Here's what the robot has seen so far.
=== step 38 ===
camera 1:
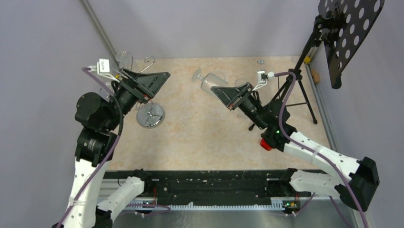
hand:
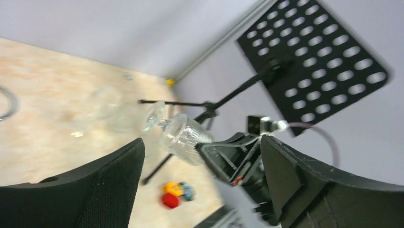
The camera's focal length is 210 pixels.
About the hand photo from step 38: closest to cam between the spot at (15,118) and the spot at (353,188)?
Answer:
The spot at (353,188) is nearer the lens.
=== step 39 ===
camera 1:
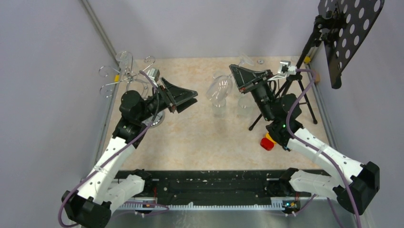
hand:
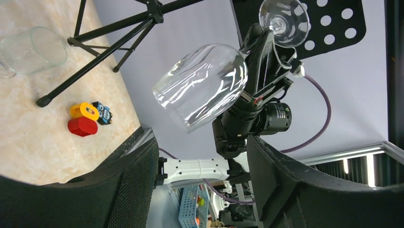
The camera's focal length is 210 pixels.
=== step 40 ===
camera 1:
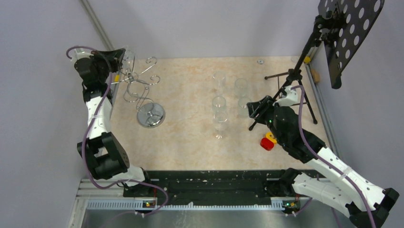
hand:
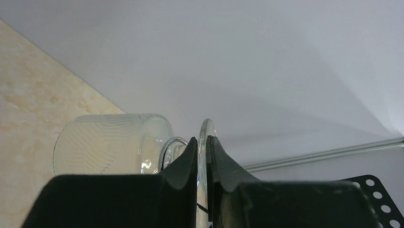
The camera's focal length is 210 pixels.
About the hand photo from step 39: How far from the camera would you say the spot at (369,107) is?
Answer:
Roughly 30.3 inches from the viewpoint.
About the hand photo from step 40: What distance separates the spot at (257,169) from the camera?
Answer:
Roughly 42.8 inches from the viewpoint.
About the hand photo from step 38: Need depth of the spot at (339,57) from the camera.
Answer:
About 20.5 inches.
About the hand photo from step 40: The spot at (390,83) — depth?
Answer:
That's 23.0 inches.
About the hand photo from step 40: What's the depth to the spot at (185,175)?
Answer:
About 3.2 inches.
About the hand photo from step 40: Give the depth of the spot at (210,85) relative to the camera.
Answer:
Roughly 22.2 inches from the viewpoint.
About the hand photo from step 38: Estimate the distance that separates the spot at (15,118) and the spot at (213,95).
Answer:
About 29.3 inches apart.
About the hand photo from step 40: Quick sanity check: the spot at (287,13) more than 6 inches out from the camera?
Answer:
yes
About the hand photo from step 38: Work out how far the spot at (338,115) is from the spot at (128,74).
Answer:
Somewhere around 33.5 inches.
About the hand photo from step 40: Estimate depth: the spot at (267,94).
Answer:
Depth: 24.0 inches.
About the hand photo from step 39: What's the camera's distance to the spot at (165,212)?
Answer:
Depth: 33.6 inches.
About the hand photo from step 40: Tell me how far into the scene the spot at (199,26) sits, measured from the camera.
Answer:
It's about 16.3 inches away.
